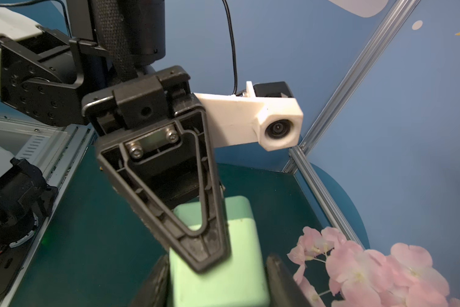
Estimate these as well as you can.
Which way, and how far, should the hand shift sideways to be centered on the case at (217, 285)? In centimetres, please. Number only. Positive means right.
-0.4

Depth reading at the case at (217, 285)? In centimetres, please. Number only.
8.2

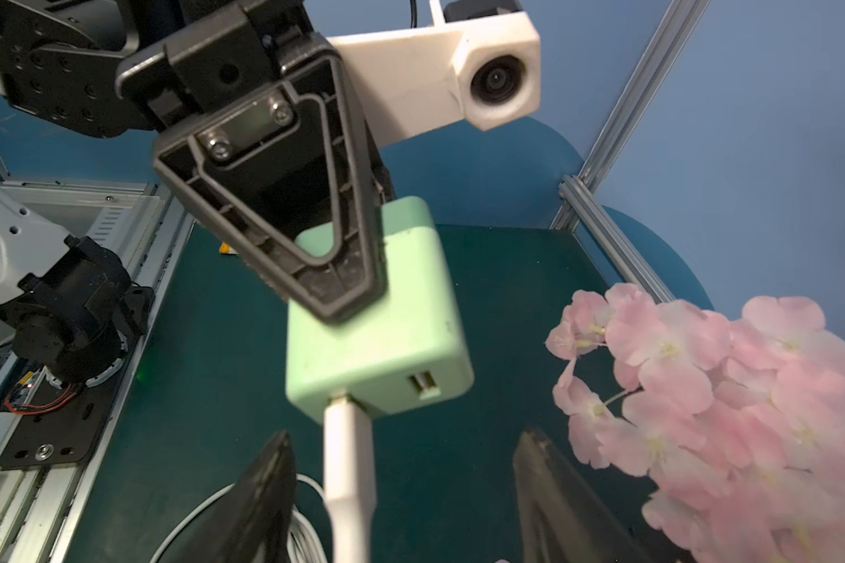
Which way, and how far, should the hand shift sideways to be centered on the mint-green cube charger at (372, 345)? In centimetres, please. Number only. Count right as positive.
-1.1

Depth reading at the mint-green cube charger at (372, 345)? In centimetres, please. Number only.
8.4

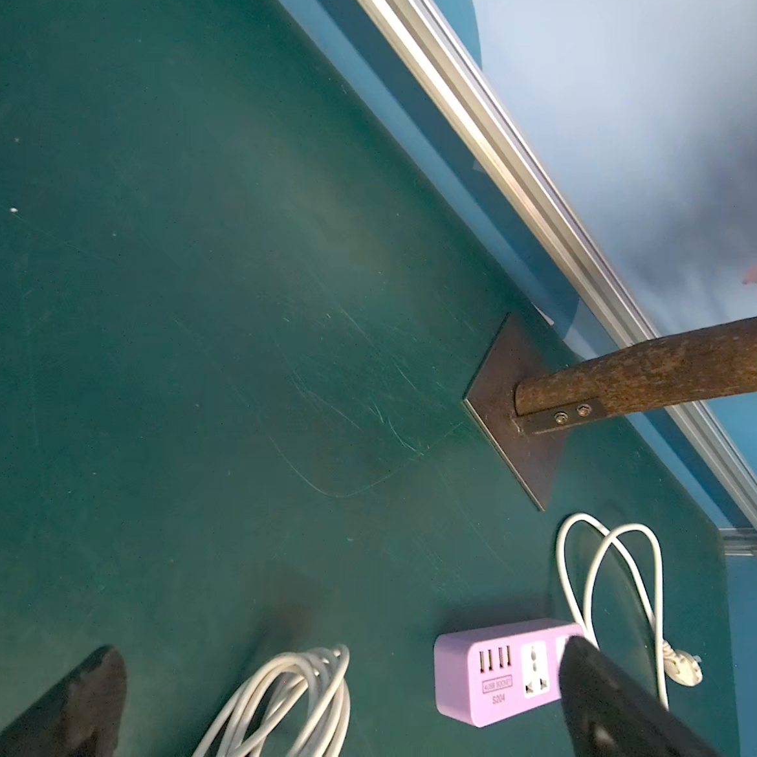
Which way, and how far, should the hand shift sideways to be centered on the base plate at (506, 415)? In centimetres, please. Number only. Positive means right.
+15.8

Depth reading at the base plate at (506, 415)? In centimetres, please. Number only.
41.5

